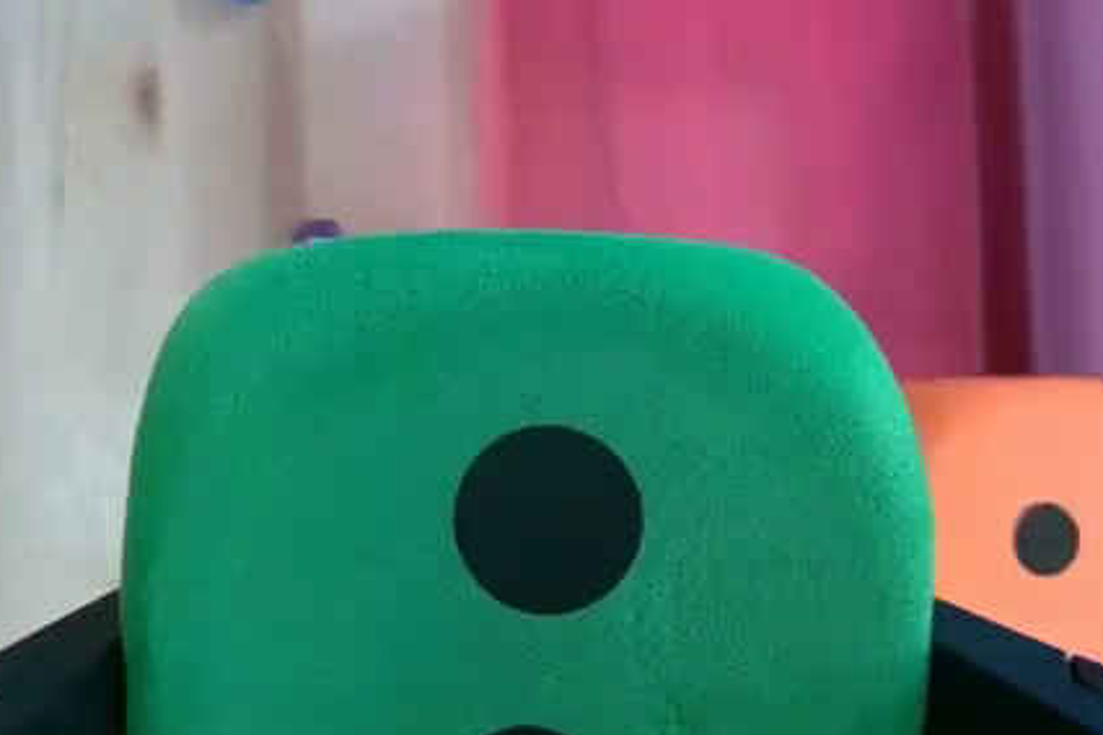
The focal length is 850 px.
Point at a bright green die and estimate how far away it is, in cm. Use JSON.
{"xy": [532, 570], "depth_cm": 7.5}
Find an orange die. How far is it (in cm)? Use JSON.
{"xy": [1060, 529], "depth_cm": 20.0}
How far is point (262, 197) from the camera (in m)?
0.26
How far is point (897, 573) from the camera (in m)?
0.07
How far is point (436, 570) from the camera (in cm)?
7.5
